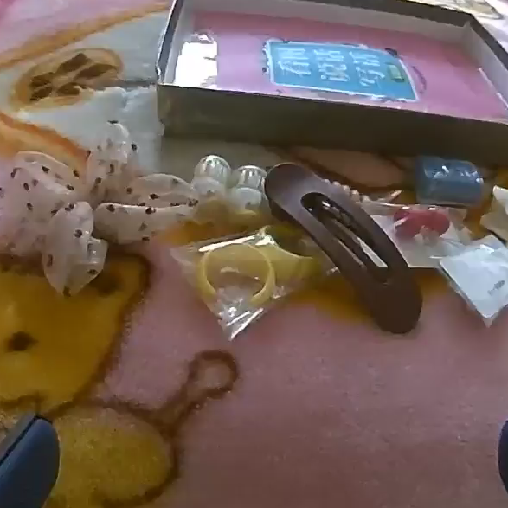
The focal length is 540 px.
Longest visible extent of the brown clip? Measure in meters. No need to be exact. 0.11 m
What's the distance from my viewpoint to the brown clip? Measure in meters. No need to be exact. 0.28 m
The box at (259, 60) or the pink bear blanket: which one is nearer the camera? The pink bear blanket
